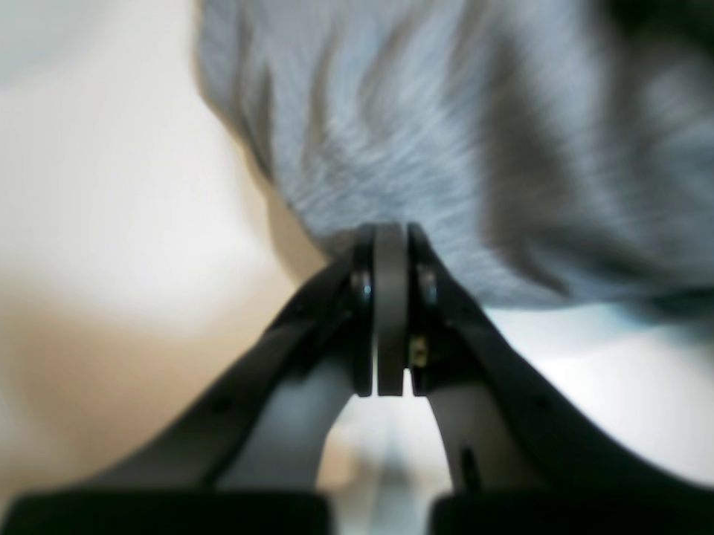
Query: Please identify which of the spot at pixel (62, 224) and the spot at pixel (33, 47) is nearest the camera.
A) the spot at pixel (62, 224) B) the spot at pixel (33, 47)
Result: A) the spot at pixel (62, 224)
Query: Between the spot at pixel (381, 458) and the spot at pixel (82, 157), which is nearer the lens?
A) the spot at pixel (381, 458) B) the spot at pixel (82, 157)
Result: A) the spot at pixel (381, 458)
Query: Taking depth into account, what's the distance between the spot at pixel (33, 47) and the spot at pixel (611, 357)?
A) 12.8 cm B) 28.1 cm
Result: B) 28.1 cm
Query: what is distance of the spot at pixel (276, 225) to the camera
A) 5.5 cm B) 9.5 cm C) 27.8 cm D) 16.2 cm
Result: D) 16.2 cm
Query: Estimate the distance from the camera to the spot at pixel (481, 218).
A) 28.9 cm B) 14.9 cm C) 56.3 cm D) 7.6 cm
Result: B) 14.9 cm
